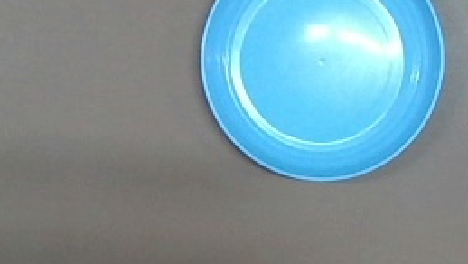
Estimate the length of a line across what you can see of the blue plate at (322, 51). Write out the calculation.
Real size ≈ 19.7 cm
Opposite edges: (203, 58), (443, 58)
Apparent size = 443 − 203 = 240 px
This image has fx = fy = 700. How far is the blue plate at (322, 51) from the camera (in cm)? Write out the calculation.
Depth = focal length × real size ÷ apparent size = 700 × 19.7 ÷ 240 = 57.5 cm
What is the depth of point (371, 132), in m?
0.591
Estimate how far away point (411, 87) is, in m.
0.585
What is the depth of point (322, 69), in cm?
59.0
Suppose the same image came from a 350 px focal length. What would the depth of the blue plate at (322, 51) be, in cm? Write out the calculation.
Depth = focal length × real size ÷ apparent size = 350 × 19.7 ÷ 240 = 28.7 cm
